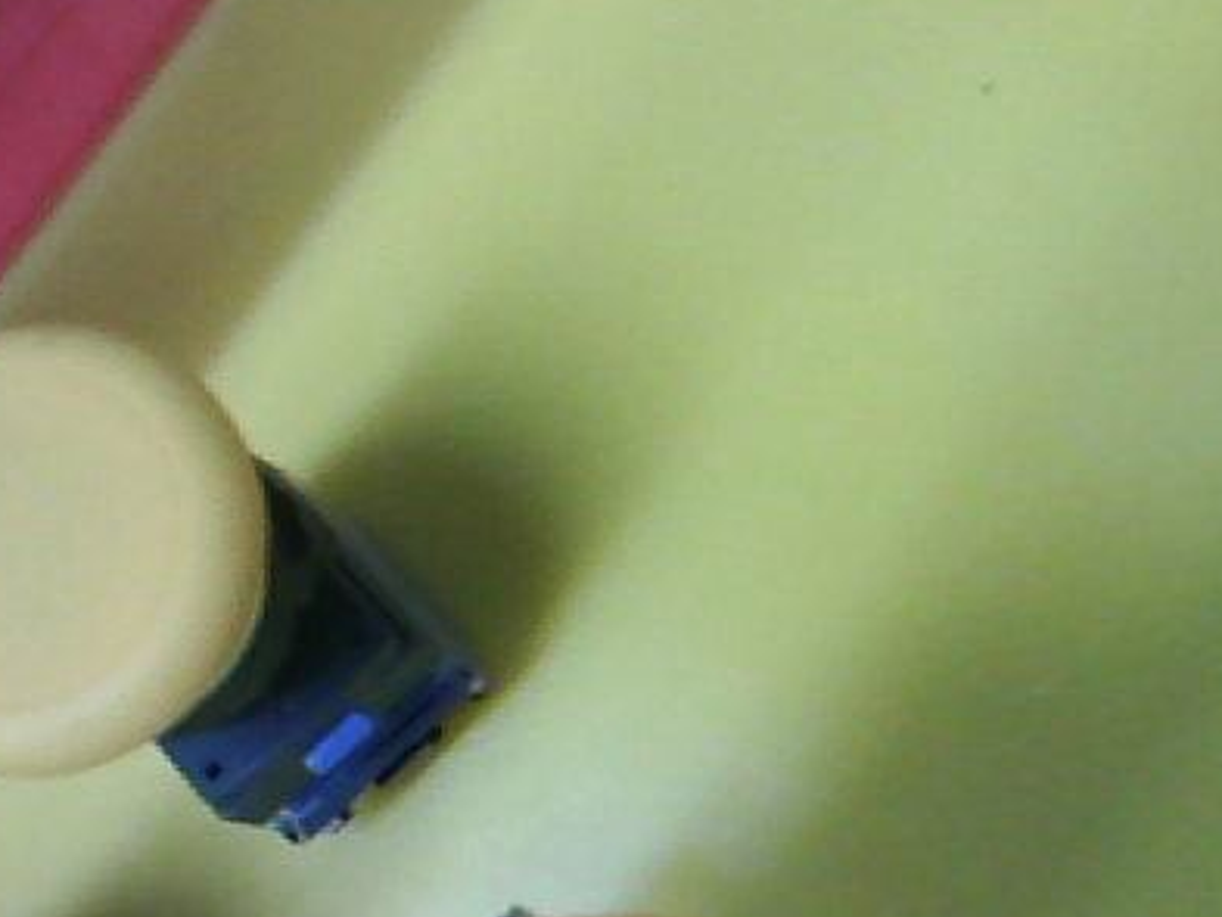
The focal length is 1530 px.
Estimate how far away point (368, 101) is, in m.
0.209
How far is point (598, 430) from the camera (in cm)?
20.4
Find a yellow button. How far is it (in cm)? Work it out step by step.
Position in the image: (41, 561)
Opposite edges: (43, 327), (43, 772)
Apparent size = 772 - 327 = 445 px
Physical size ≈ 3.8 cm
Depth = focal length * physical size / apparent size = 1530 * 3.8 / 445 = 13.1 cm
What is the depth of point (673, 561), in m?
0.200
